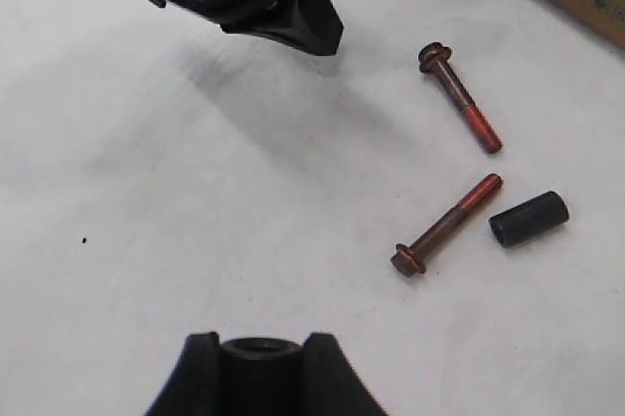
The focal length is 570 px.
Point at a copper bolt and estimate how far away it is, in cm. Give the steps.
Pixel: (408, 261)
Opposite edges: (399, 271), (476, 185)
Apparent size = √((476 − 399)² + (271 − 185)²) = 115 px
Real size ≈ 6.3 cm
Depth = focal length × real size / apparent size = 570 × 6.3 / 115 = 31.2 cm
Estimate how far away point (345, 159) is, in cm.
34.7
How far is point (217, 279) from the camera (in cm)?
34.5
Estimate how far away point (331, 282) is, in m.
0.325
